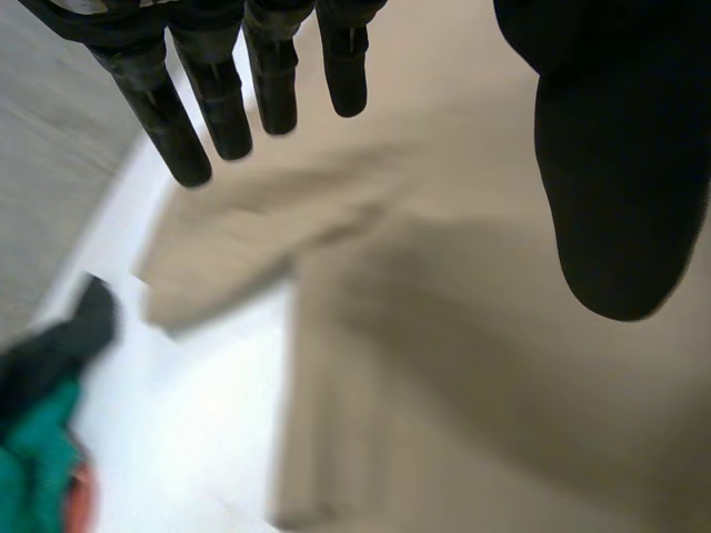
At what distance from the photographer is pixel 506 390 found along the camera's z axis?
0.676 feet

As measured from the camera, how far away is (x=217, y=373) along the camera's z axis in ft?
1.109

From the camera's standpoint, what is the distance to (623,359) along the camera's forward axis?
0.600 ft

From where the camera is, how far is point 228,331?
0.354 meters

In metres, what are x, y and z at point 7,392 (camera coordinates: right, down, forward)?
(-0.343, 0.120, 0.424)

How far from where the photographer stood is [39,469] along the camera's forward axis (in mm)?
381

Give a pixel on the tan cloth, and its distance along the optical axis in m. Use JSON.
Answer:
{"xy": [467, 334], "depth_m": 0.230}

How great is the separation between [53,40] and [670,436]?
0.843 meters

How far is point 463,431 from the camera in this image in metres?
0.209

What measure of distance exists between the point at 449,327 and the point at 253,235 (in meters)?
0.210

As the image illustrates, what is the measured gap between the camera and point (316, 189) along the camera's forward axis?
0.359 m

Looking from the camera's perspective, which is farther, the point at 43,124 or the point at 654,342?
the point at 43,124

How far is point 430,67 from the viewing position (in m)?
0.345

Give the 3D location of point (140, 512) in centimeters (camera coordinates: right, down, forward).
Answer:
(-16.0, 18.0, 32.0)

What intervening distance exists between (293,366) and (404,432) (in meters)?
0.093

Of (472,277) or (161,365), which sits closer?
(472,277)

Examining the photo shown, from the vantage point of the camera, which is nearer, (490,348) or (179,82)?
(490,348)

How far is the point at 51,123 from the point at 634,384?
31.23 inches
